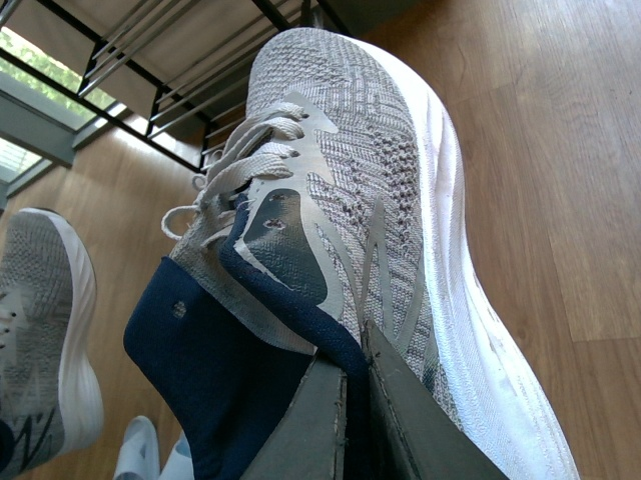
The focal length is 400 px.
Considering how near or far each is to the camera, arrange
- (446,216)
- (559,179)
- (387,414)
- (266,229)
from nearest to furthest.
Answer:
(387,414)
(266,229)
(446,216)
(559,179)

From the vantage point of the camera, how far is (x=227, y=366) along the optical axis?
13.6 centimetres

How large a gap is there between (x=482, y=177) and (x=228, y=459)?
0.607 meters

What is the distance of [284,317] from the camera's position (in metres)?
0.083

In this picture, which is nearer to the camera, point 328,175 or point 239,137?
point 328,175

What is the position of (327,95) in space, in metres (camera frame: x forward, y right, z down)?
(0.162, 0.003, -0.061)

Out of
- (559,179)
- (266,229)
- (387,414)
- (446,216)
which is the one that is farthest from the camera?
(559,179)

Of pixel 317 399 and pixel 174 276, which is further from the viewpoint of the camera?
pixel 174 276

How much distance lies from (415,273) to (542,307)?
1.579 feet

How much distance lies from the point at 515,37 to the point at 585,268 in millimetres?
432

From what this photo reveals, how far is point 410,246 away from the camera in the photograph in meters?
0.132

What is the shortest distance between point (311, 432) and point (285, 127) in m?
0.103

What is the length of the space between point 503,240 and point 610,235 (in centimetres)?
12.9

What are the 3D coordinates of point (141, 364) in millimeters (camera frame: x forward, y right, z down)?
(134, -61, 41)

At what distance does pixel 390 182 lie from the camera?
0.137 meters

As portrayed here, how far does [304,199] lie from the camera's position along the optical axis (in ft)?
0.348

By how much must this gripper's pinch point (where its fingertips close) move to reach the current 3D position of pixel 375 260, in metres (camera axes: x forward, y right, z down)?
(0.025, 0.009, -0.017)

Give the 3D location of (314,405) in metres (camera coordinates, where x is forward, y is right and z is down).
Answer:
(0.068, -0.001, 0.028)

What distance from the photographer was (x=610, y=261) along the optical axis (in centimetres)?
49.9

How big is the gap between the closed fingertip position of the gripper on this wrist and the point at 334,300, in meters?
0.017

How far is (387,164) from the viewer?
0.141 metres

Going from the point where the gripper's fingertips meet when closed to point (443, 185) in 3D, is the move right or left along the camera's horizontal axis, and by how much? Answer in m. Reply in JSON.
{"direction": "right", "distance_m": 0.041}

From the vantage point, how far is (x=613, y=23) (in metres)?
0.600

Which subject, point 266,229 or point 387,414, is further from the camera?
point 266,229

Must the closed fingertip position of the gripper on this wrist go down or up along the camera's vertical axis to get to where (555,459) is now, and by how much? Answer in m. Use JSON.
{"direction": "down", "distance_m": 0.049}

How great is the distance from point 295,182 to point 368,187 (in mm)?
27

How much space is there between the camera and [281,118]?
5.65 inches
